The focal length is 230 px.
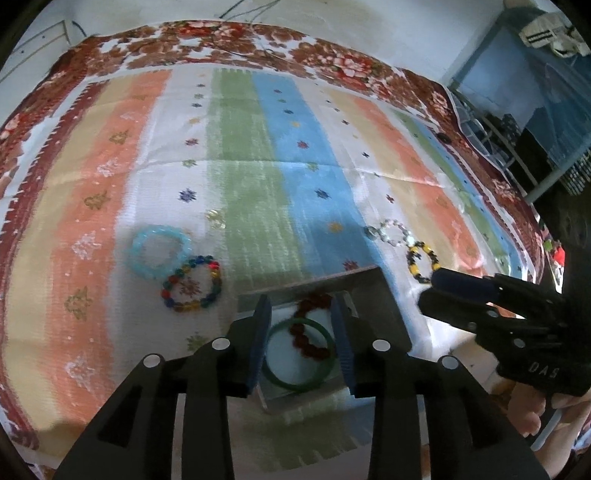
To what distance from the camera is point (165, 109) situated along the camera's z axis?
35.0 centimetres

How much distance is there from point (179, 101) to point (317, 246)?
40.5 centimetres

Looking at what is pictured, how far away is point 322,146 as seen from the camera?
0.418m

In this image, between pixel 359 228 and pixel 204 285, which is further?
pixel 359 228

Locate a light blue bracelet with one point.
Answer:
(160, 251)

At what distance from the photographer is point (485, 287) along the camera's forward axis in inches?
5.11

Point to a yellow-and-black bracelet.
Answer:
(422, 262)

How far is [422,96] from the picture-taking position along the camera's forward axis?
3.033 feet

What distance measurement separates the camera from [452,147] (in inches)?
31.55

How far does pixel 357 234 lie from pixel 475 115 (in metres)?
1.459

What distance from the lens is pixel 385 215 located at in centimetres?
37.5

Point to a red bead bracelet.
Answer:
(310, 349)

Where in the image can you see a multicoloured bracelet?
(193, 285)

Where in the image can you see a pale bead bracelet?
(395, 232)

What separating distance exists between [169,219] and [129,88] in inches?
17.24

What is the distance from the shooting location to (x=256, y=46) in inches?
25.90

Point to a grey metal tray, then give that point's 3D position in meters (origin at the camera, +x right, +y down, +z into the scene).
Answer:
[377,294], at (0.083, 0.055, 0.222)

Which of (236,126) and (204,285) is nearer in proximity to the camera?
(204,285)

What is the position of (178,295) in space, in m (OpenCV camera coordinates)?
(-0.119, 0.055, 0.212)

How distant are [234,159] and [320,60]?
750 mm

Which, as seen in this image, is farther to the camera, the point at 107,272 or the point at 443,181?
the point at 443,181

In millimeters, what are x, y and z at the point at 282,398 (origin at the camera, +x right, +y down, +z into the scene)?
(-14, 154, 190)

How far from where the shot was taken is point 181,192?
27.4 cm
